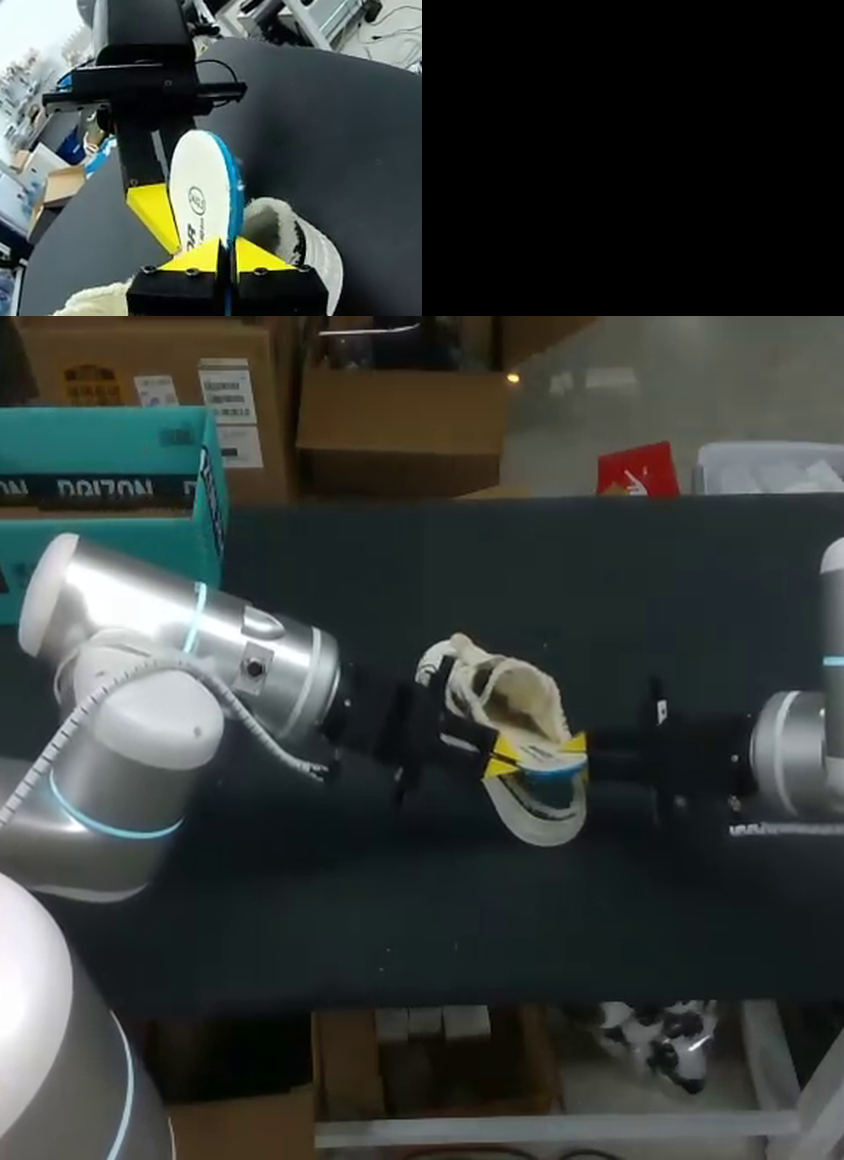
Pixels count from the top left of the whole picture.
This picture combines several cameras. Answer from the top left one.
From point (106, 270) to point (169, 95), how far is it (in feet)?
0.855

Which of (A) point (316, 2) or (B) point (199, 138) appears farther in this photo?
(A) point (316, 2)

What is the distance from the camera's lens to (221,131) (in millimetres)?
348

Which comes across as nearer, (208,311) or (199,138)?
(208,311)

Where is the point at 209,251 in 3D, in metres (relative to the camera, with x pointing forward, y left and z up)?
(0.113, 0.001, -0.035)

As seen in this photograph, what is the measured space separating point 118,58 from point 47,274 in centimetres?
48.2

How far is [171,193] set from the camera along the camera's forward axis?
0.511 feet

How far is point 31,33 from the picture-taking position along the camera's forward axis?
12.529 feet

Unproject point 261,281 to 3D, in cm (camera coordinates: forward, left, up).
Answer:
(9.2, -1.5, -3.9)

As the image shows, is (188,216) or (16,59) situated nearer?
(188,216)

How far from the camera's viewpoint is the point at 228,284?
0.368 feet

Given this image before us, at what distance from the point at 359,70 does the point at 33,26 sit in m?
4.879

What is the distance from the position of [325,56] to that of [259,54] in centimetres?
12.1

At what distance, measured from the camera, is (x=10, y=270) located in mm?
2712

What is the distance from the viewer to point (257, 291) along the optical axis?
0.087m

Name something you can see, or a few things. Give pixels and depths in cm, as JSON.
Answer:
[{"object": "insole", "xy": [200, 187], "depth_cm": 13.1}]

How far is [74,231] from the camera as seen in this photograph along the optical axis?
1.655ft

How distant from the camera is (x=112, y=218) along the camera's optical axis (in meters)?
0.419
